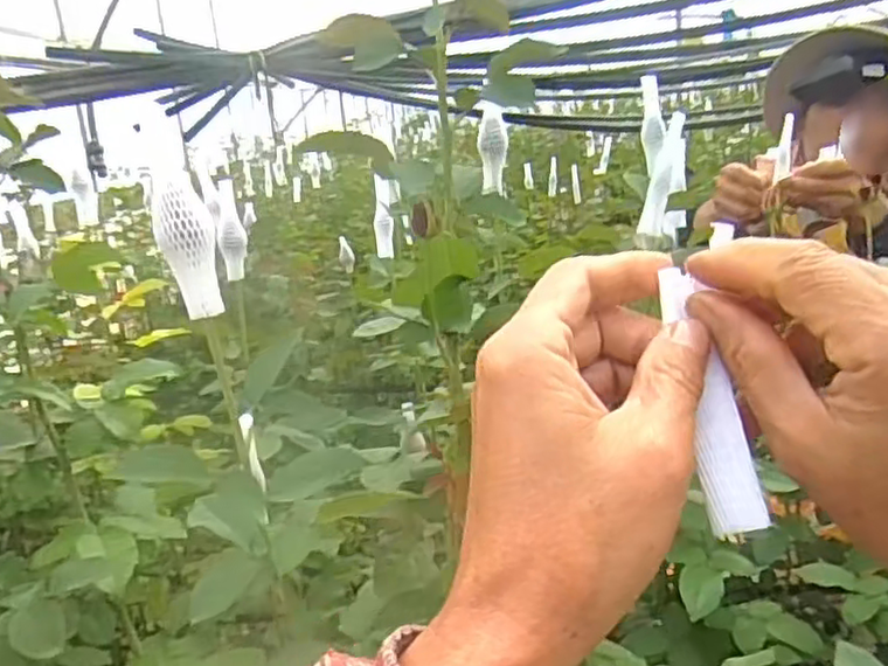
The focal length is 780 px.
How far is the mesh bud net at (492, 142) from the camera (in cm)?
70.3
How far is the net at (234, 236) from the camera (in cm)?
77.6
